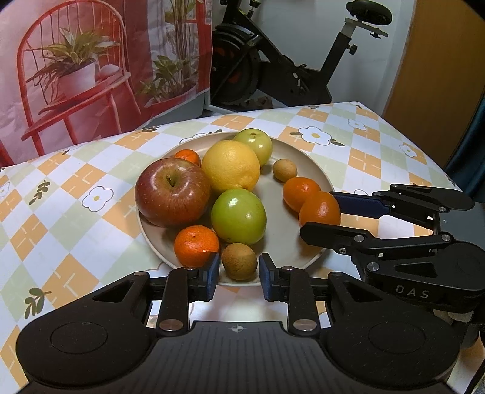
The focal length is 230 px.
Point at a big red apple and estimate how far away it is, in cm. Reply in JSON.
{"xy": [172, 190], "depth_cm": 17.4}
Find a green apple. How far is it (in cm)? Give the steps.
Pixel: (238, 214)
Endpoints: (211, 213), (266, 218)
Apparent span = √((266 - 211)² + (218 - 213)²) = 55 px
Actual span ≈ 4.5 cm
Distance = focal length × actual span / apparent span = 230 × 4.5 / 55 = 18.8 cm
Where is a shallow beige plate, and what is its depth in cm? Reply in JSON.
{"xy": [282, 241], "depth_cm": 20.6}
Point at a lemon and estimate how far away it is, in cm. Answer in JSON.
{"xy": [229, 163], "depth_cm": 19.8}
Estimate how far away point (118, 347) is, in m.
0.046
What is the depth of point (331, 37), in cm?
92.1
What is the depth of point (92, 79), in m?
0.553
